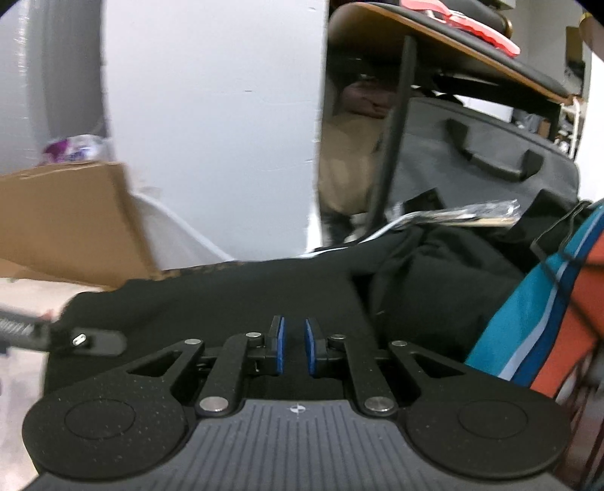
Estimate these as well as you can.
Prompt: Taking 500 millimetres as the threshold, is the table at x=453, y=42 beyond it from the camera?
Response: nope

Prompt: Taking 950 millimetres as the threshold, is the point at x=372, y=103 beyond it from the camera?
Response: nope

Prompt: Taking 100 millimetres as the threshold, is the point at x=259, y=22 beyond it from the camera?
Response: yep

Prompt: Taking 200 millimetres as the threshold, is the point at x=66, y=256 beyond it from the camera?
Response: yep

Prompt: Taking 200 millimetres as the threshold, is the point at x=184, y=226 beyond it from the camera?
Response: yep

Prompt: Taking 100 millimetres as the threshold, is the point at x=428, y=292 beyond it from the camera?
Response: yep

